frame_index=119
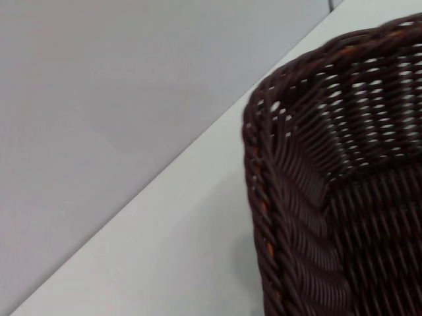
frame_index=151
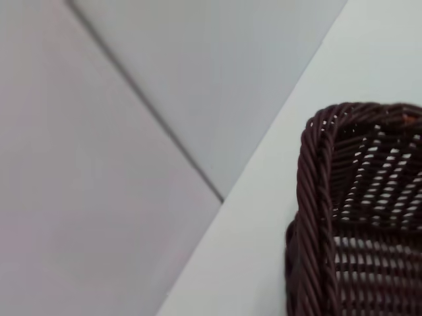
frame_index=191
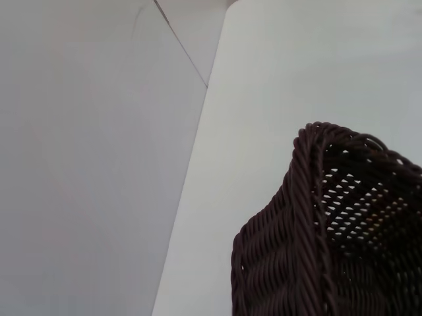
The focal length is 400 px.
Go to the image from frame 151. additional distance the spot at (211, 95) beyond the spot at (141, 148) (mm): 56
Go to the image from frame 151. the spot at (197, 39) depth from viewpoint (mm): 365
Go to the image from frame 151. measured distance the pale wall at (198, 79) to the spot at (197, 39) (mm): 35
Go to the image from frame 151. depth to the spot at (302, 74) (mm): 522
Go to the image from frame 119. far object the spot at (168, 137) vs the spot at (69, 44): spot at (168, 137)
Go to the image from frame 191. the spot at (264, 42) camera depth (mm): 611
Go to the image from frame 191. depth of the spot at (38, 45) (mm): 349
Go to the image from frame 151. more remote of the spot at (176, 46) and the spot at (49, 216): spot at (176, 46)
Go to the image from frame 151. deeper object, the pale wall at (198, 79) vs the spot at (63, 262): pale wall at (198, 79)
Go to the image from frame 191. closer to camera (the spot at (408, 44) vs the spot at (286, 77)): spot at (408, 44)
